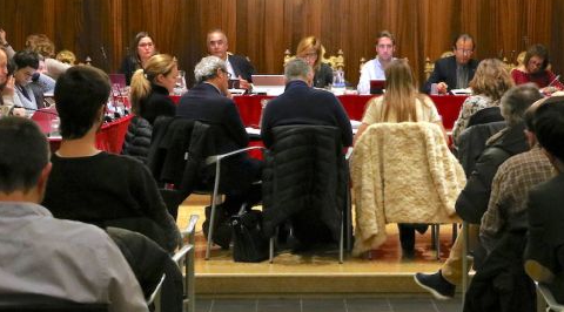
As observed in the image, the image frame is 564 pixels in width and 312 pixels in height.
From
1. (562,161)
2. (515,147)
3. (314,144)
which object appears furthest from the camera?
(314,144)

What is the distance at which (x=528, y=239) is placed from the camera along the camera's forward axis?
369cm

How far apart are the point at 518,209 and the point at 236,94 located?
6185 mm

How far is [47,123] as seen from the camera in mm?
6758

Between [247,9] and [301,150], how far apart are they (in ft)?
21.6

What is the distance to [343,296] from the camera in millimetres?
6679

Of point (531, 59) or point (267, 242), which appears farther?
point (531, 59)

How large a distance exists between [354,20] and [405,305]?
23.0ft

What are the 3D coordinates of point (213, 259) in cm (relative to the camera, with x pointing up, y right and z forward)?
(-62, -41, 714)

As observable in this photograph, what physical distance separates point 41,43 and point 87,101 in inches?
267

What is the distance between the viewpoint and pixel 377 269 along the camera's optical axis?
6.82 m

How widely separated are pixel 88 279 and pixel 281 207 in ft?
13.7

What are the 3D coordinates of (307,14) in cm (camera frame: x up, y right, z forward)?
(156, 28, 1312)

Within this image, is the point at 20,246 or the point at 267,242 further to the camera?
the point at 267,242

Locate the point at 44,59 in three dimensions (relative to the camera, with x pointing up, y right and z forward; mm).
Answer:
(815, -2000, 10073)

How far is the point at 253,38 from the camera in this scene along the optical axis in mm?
13183

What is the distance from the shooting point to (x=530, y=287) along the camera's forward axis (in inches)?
159

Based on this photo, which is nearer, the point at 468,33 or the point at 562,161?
the point at 562,161

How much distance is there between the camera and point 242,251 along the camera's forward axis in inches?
278

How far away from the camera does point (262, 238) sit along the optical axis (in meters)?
7.12

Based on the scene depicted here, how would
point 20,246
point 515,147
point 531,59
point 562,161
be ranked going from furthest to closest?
1. point 531,59
2. point 515,147
3. point 562,161
4. point 20,246

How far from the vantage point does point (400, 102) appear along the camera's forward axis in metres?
7.01

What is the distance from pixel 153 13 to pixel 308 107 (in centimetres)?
636
